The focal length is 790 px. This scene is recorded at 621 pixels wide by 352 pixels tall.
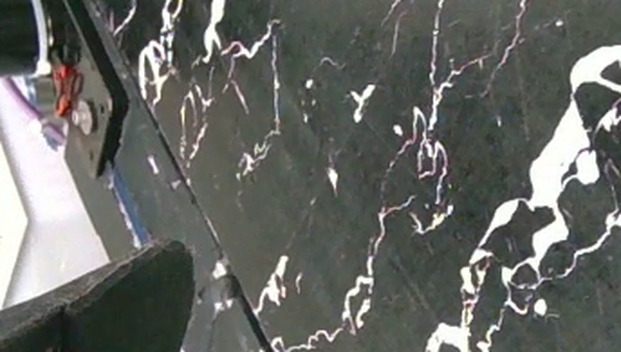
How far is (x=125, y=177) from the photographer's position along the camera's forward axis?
0.463 metres

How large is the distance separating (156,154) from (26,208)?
0.275 metres

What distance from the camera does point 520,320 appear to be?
212 millimetres

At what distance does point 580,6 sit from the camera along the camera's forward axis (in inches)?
6.97

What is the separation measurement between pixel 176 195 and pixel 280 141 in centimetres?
11.9

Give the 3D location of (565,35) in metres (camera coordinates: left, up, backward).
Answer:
(-0.062, 0.034, -0.182)

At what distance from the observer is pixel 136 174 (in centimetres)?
44.9

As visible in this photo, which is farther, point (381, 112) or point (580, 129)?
point (381, 112)

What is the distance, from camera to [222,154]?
349 millimetres

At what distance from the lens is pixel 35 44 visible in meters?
0.478

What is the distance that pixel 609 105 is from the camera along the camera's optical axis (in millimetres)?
175

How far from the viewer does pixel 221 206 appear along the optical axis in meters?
0.359

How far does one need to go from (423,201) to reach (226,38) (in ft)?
0.424

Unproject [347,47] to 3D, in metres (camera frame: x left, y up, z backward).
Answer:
(-0.013, 0.042, -0.260)

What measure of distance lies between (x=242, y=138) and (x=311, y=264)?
0.209 feet

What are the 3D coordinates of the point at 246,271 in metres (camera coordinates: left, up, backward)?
(0.025, -0.041, -0.349)

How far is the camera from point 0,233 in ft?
2.157

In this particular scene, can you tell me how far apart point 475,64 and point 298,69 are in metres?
0.091

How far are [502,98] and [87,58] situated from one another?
1.041 feet
